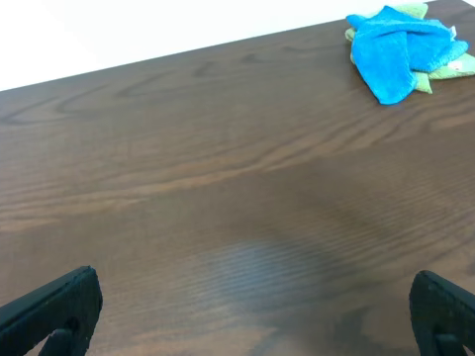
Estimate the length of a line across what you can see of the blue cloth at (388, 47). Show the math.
Actual size ≈ 12.7 cm
Edges: (359, 70), (425, 20)
Apparent size = sqrt((425 - 359)^2 + (70 - 20)^2) = 83 px
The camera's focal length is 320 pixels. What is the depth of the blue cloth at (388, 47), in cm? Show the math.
Distance from the camera = focal length * actual size / apparent size = 320 * 12.7 / 83 = 49.0 cm
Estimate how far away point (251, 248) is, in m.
0.327
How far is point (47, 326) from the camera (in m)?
0.075
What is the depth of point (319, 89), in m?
0.491
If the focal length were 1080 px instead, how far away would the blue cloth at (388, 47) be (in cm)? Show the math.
Distance from the camera = focal length * actual size / apparent size = 1080 * 12.7 / 83 = 165.3 cm
